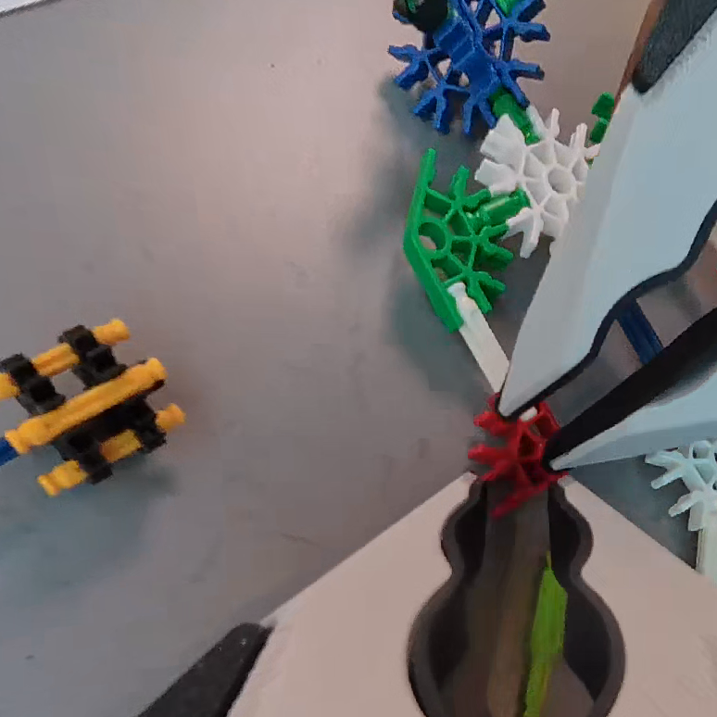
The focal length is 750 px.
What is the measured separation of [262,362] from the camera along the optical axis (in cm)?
16.7

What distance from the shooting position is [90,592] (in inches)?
5.46

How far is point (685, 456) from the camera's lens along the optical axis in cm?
17.1

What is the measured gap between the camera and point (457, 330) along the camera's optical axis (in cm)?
18.0

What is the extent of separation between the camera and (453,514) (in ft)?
0.39

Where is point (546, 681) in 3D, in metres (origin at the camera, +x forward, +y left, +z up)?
(0.141, -0.038, -0.066)

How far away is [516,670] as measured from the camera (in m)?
0.14

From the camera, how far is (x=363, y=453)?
0.16m

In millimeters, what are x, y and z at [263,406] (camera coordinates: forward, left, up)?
(162, 18, -11)

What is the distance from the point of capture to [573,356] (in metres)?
0.14

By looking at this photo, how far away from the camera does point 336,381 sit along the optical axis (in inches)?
6.64

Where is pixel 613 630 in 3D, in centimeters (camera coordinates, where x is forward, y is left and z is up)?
(8.6, -3.2, -3.4)
